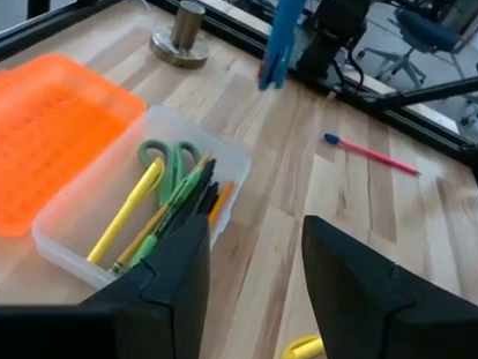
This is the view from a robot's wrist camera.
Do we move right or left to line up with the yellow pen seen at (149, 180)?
left
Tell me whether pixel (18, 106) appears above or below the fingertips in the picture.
above
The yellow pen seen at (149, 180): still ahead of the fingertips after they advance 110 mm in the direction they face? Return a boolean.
true
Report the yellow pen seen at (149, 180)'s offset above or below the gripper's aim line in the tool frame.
81 mm down
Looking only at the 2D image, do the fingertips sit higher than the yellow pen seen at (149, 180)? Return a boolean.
false
